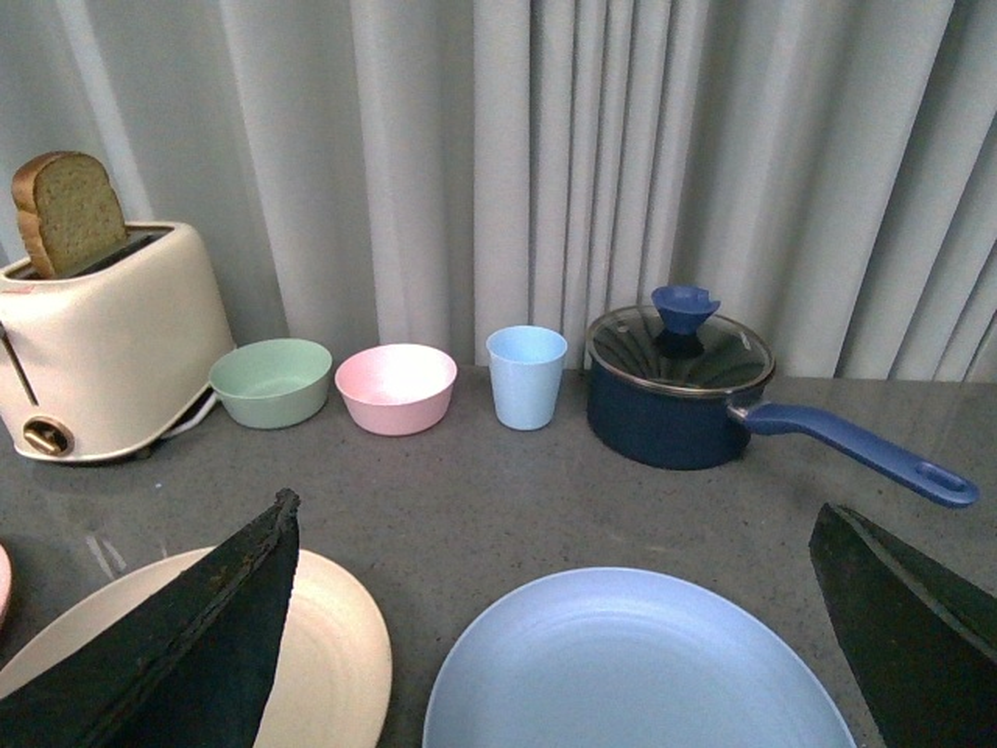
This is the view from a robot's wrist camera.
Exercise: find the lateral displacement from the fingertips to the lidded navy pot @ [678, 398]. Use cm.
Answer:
Right by 13.9 cm
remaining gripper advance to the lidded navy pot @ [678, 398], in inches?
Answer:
Roughly 14.3 in
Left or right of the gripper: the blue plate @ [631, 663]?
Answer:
Right
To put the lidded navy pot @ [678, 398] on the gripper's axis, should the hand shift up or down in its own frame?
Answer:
Down
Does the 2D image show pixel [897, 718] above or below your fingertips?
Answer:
Below
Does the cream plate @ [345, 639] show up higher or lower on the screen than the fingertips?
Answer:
Lower
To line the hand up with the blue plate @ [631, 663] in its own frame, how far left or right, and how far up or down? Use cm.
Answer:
Right by 7.3 cm, then down by 27.0 cm
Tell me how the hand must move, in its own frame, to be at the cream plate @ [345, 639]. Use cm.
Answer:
Left by 10.2 cm, then down by 25.5 cm, then forward by 17.1 cm
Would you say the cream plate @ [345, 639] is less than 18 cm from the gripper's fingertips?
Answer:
No
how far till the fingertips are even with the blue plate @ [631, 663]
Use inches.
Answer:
Roughly 6.5 in
